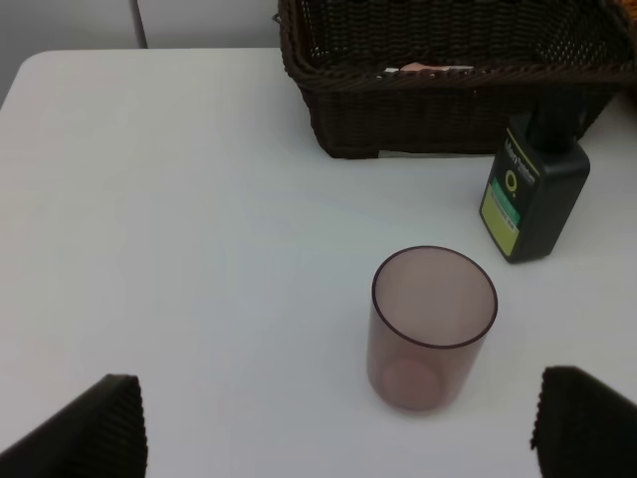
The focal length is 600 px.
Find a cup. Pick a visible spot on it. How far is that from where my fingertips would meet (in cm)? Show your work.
Where the fingertips would meet: at (340, 390), depth ~ 12.4 cm
Cup: at (431, 327), depth ~ 39.6 cm
Forward = object depth - fingertip depth = 39.6 - 12.4 = 27.2 cm
Right of the fingertips ~ 6.7 cm
Down from the fingertips ~ 2.5 cm
Total distance = sqrt(forward**2 + right**2 + down**2) = sqrt(27.2**2 + 6.7**2 + 2.5**2) = 28.1 cm
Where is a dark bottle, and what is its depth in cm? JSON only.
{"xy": [533, 194], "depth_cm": 40.4}
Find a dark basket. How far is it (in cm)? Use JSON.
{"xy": [448, 90], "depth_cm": 46.6}
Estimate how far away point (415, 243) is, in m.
0.474
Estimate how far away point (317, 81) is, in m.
0.447
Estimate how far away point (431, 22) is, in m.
0.605
